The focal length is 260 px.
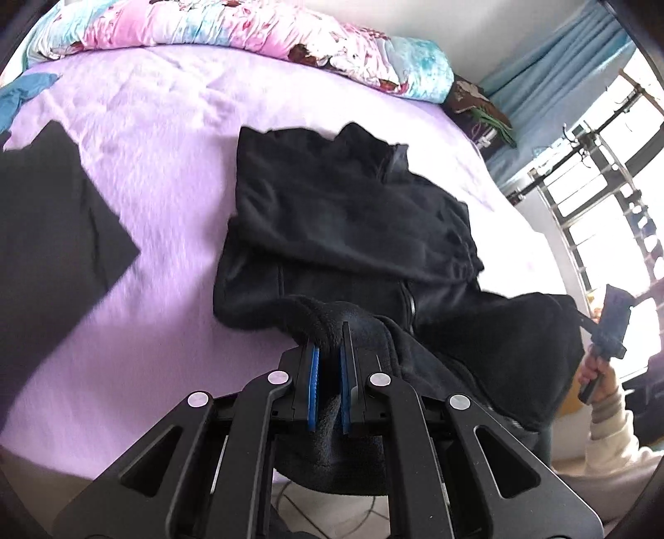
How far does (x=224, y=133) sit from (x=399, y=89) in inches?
32.83

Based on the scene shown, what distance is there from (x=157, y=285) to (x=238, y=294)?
10.7cm

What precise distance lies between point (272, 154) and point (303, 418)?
446 millimetres

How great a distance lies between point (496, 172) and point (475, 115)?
39.9 cm

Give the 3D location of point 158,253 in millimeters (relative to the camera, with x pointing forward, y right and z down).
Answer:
(283, -222, -27)

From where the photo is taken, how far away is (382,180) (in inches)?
21.03

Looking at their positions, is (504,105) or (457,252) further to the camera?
(504,105)

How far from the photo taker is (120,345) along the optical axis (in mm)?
224

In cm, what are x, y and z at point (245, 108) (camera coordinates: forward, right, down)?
(49.1, -19.5, -38.5)

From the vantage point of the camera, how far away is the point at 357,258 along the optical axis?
1.246ft

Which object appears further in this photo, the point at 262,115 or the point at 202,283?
the point at 262,115

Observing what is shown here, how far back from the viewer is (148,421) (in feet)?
0.68

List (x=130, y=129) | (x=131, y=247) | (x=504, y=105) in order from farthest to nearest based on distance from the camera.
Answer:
(x=504, y=105) → (x=130, y=129) → (x=131, y=247)

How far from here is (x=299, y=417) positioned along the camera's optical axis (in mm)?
76

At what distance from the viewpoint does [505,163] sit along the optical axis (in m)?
1.12

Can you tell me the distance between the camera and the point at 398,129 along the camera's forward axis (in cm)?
75.7

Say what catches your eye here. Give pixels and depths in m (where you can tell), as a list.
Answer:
- black fleece jacket (332, 216): 0.393 m
- bright window (614, 232)
- lilac blanket (158, 137): 0.356 m

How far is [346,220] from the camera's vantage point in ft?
1.33
